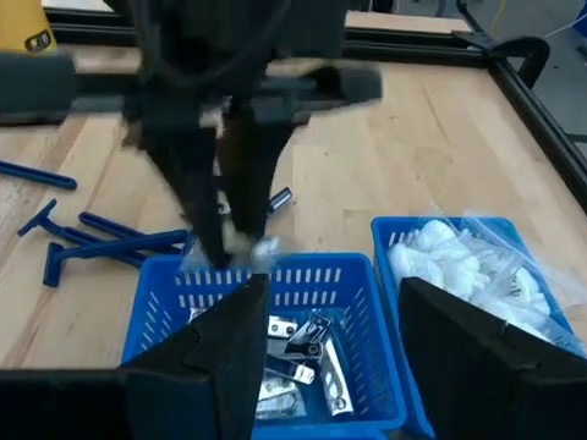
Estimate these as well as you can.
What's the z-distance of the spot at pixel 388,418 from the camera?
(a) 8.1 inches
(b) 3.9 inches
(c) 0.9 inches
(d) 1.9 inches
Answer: a
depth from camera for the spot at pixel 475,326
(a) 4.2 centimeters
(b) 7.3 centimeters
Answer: b
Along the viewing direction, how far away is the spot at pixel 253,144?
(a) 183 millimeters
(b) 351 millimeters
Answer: a
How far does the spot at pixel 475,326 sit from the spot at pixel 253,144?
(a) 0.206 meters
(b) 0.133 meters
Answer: b
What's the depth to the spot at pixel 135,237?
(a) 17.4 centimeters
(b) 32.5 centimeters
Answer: b
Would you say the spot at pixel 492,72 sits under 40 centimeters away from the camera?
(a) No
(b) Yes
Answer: a
